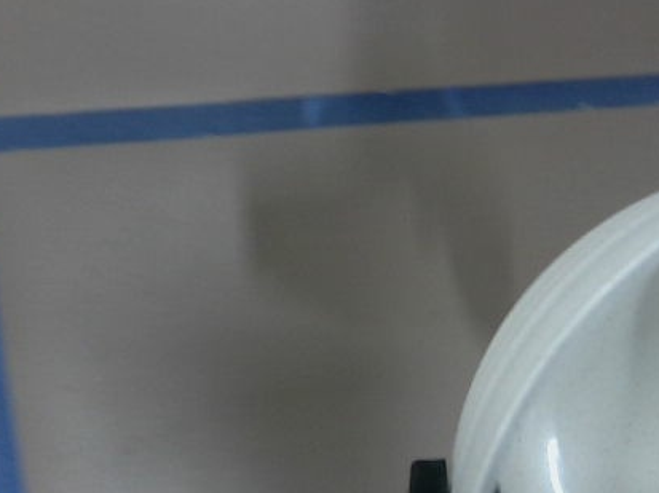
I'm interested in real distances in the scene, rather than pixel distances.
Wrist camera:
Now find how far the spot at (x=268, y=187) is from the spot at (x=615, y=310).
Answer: roughly 10.6 centimetres
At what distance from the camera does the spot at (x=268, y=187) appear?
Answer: 22.6 centimetres, roughly.
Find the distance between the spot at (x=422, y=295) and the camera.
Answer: I'd say 23.7 centimetres.
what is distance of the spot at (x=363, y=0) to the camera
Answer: Looks like 21.9 centimetres.
